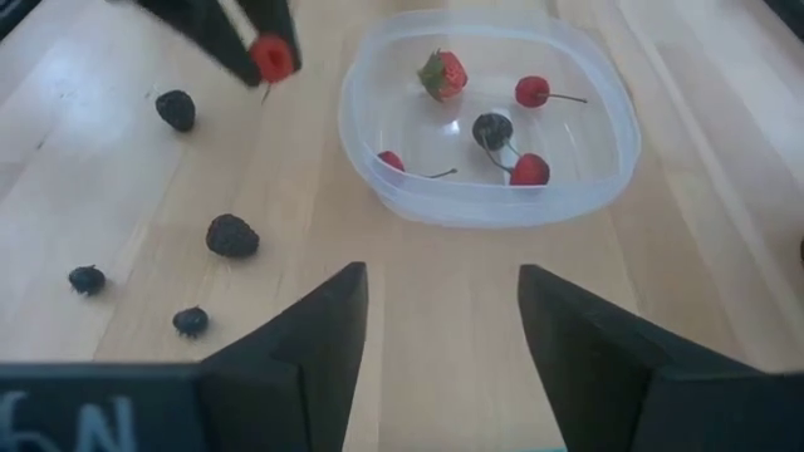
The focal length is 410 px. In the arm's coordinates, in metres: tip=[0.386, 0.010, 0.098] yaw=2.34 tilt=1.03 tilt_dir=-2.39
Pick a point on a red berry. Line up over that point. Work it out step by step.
Red berry: at (269, 50)
Where the gripper would land: (416, 401)
Gap right in the picture: about -0.079 m
Gap up in the picture: about 0.147 m
Picture right, in the arm's axes = (cos(yaw), sin(yaw)) = (cos(2.34), sin(2.34)) = (-0.696, 0.718)
Picture up, in the arm's axes = (-sin(yaw), cos(yaw)) = (-0.718, -0.696)
Move = gap right * picture right + gap up * picture up = -0.079 * (-0.696, 0.718) + 0.147 * (-0.718, -0.696) = (-0.051, -0.159) m
Goal = tip + move = (0.386, 0.010) + (-0.051, -0.159) = (0.335, -0.149) m
Length of the move = sqrt((-0.051)^2 + (-0.159)^2) = 0.167 m
Already lined up (within 0.02 m)? 0.167 >= 0.02, so no
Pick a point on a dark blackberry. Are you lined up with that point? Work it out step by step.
Dark blackberry: at (88, 280)
Where the gripper would land: (416, 401)
Gap right in the picture: about -0.166 m
Gap up in the picture: about 0.050 m
Picture right, in the arm's axes = (cos(yaw), sin(yaw)) = (cos(2.34), sin(2.34)) = (-0.696, 0.718)
Picture up, in the arm's axes = (-sin(yaw), cos(yaw)) = (-0.718, -0.696)
Move = gap right * picture right + gap up * picture up = -0.166 * (-0.696, 0.718) + 0.050 * (-0.718, -0.696) = (0.080, -0.154) m
Goal = tip + move = (0.386, 0.010) + (0.080, -0.154) = (0.466, -0.144) m
Length of the move = sqrt(0.080^2 + (-0.154)^2) = 0.174 m
Lined up (within 0.02 m)? 0.174 >= 0.02, so no
